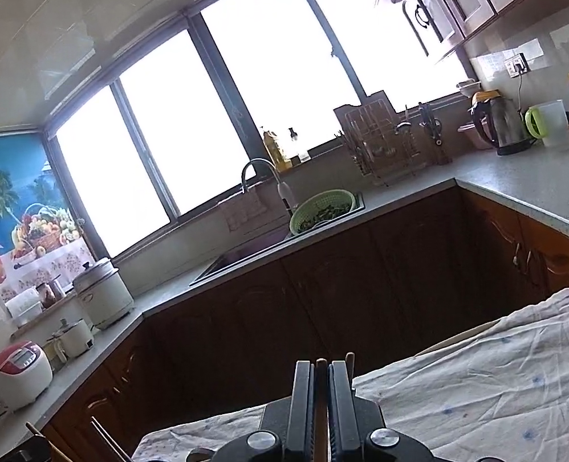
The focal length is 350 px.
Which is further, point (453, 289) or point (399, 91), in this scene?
point (399, 91)

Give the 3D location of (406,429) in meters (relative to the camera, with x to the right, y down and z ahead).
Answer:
(0.130, 0.212, 0.318)

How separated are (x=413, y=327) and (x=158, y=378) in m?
1.107

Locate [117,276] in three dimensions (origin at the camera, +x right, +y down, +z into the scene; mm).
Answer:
(-869, 206, 1663)

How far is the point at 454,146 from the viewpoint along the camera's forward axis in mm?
1461

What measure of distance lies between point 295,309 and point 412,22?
1.494 m

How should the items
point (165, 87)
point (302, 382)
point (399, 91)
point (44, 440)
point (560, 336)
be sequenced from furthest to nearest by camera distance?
point (165, 87)
point (399, 91)
point (560, 336)
point (44, 440)
point (302, 382)

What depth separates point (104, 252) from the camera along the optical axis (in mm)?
2279

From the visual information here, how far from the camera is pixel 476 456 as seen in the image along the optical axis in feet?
0.782

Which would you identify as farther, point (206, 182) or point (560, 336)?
point (206, 182)

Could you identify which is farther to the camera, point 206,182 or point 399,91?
point 206,182

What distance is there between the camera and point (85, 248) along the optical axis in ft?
7.171

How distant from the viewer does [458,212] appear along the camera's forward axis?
3.729ft

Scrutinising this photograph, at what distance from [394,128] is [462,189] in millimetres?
523

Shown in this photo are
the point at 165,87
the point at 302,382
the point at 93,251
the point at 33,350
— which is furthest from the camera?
the point at 93,251

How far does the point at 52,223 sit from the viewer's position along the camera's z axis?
6.447ft

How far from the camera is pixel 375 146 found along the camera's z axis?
151.2cm

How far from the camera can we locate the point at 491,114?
110.1 centimetres

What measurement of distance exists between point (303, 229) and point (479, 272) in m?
0.754

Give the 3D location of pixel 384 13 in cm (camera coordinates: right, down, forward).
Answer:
(51.5, -124.3, 163.9)

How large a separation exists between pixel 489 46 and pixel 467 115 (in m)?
0.393

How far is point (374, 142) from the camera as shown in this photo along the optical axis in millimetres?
1510

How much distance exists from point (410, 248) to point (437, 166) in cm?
48.2
